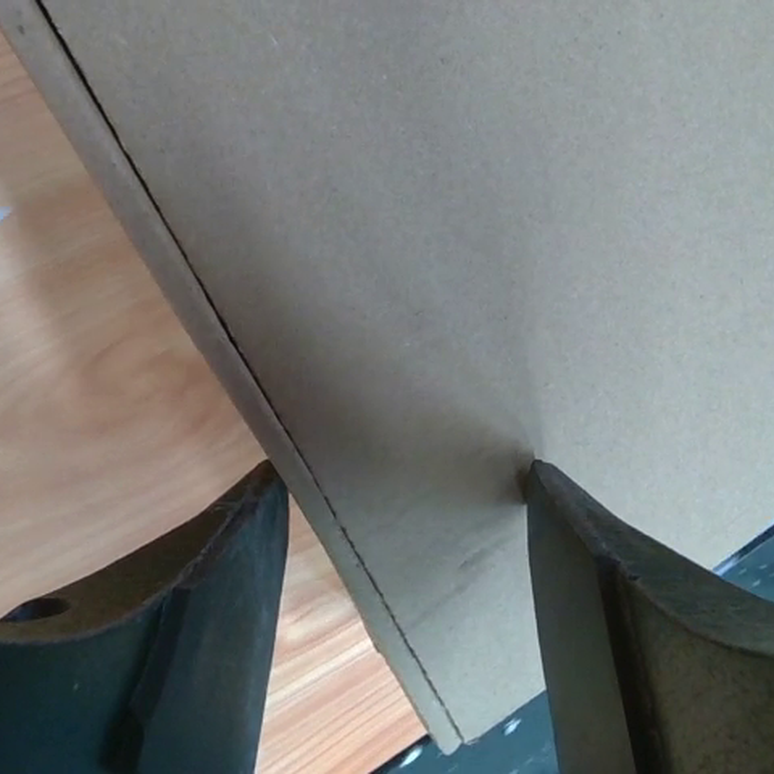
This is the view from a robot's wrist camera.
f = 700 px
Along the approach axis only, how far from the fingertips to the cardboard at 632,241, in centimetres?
The cardboard at 632,241: 3.2 cm.
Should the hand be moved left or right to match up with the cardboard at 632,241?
Looks like right.
